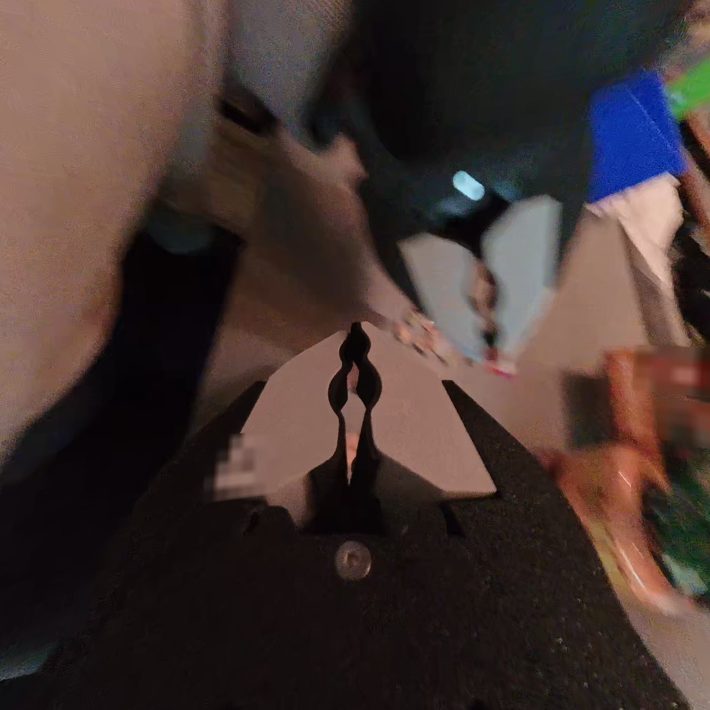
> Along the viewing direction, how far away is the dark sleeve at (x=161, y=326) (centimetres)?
23 cm.
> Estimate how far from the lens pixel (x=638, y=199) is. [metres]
0.58 m.
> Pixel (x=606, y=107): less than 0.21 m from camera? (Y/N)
N.
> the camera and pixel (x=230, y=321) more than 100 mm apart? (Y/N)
Y.
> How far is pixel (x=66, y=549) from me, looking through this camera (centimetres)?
18 cm.
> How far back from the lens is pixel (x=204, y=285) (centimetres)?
26 cm.
